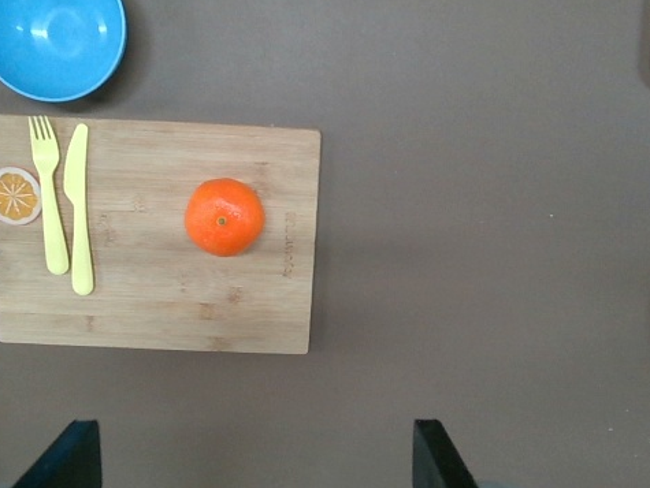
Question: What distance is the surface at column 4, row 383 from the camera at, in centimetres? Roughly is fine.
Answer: 57 centimetres

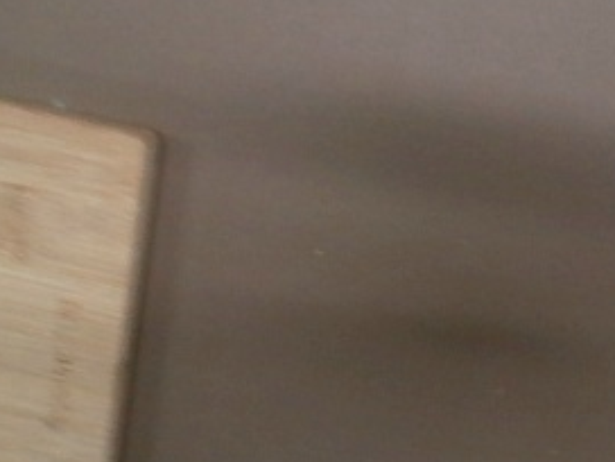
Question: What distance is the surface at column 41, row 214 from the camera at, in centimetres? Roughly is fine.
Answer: 41 centimetres

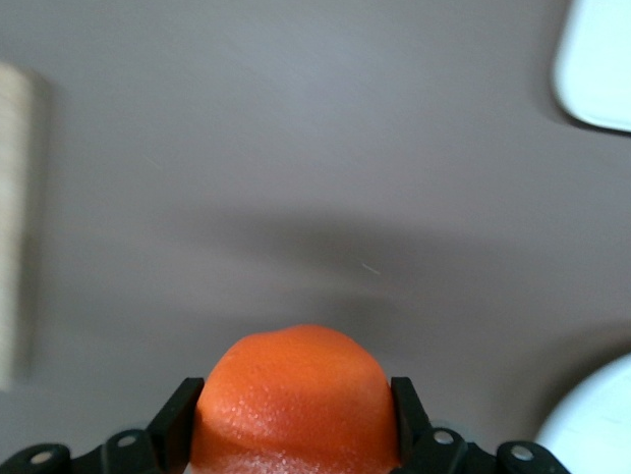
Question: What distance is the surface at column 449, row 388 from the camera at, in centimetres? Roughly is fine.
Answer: 31 centimetres

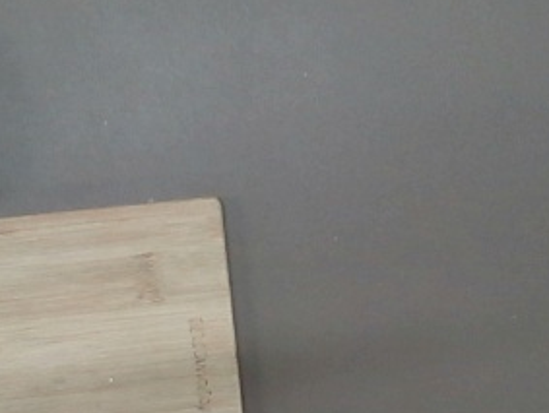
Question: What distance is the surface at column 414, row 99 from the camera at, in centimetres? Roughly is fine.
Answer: 56 centimetres

